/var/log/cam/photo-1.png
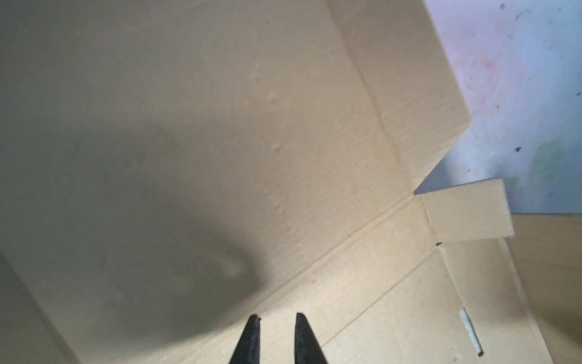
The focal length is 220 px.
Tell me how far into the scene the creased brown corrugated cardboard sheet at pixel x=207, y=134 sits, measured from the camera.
11.2 centimeters
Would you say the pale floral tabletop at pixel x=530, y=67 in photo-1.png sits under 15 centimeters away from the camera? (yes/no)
no
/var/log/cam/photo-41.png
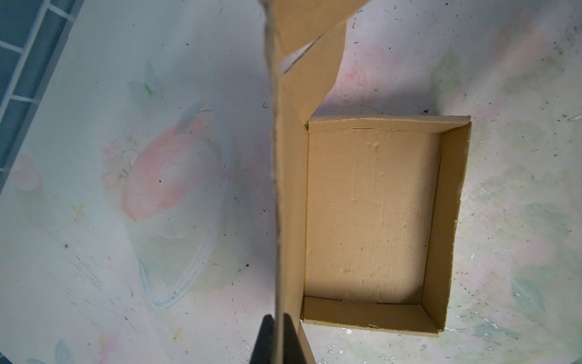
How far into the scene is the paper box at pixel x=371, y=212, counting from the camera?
25.5 centimeters
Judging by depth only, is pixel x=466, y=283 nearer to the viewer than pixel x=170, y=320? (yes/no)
yes
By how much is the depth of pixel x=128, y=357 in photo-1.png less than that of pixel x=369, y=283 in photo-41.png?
16.6 centimeters
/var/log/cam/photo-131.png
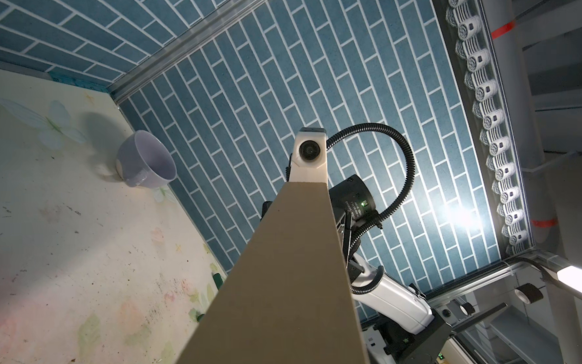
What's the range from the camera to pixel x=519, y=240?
77.2 centimeters
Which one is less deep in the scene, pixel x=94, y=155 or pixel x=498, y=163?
pixel x=94, y=155
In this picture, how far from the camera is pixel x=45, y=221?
27.8 centimeters
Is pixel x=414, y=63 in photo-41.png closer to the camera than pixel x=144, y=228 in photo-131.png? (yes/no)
yes
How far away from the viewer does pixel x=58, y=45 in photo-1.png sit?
9.4 centimeters
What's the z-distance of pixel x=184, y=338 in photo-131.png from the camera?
40.0 centimeters
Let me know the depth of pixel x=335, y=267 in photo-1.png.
13.2 centimeters
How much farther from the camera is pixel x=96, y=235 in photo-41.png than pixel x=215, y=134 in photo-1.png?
18.6 centimeters
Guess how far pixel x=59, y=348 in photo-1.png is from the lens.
8.8 centimeters
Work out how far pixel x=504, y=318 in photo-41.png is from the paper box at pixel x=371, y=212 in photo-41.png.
19.0 centimeters
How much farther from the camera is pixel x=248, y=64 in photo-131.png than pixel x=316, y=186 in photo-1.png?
49.6 centimeters
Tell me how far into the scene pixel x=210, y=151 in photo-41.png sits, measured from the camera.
27.0 centimeters
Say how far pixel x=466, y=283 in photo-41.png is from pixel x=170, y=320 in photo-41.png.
39.0 centimeters
